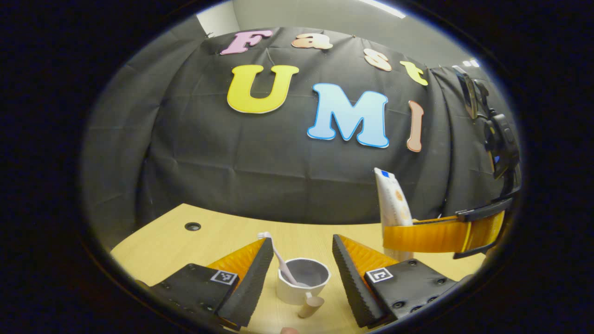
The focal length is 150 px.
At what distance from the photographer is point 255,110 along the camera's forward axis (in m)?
0.607

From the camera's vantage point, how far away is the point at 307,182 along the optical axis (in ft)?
2.095

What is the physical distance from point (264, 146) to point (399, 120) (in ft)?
2.210

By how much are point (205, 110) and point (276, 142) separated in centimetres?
42.2

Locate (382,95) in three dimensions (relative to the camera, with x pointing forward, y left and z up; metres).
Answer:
(0.582, -0.436, 0.445)

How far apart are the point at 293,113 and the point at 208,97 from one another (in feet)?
1.501

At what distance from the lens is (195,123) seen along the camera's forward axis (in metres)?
0.572

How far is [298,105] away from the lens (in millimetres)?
610

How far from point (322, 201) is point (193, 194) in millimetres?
650

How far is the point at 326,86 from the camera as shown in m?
0.606

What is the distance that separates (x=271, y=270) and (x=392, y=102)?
3.066 ft

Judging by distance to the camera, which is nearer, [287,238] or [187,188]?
[287,238]

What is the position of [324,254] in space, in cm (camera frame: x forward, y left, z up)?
(36.9, -7.8, -28.0)

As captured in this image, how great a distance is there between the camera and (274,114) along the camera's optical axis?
23.94 inches

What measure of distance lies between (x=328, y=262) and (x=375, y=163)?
51.6 cm

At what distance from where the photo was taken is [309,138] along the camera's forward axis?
0.624 metres

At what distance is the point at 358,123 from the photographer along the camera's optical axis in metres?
0.614

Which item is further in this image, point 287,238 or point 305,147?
point 305,147

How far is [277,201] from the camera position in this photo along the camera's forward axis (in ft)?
2.119

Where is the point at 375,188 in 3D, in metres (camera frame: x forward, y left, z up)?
(0.641, -0.372, -0.094)

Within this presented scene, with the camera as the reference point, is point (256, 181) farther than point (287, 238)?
Yes
